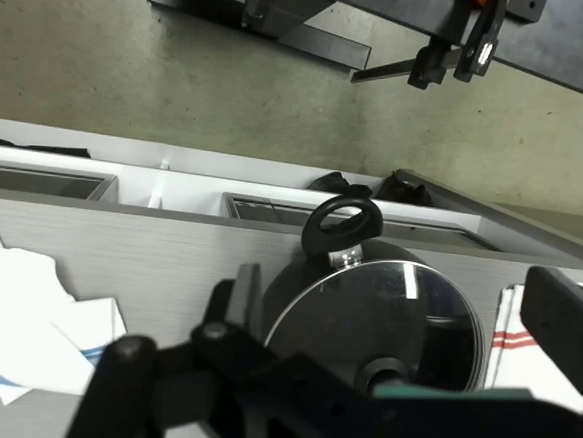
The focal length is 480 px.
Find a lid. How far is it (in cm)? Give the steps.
Pixel: (385, 308)
Edge pixels: (371, 261), (374, 384)
Apparent size = √((374 − 371)² + (384 − 261)²) = 123 px
Real size ≈ 13.5 cm
Distance from the camera = focal length × real size ÷ apparent size = 480 × 13.5 ÷ 123 = 52.7 cm
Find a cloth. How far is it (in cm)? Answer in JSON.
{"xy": [6, 331], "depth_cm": 47.4}
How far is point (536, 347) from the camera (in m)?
0.701
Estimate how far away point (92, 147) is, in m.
1.277
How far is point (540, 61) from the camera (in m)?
0.507
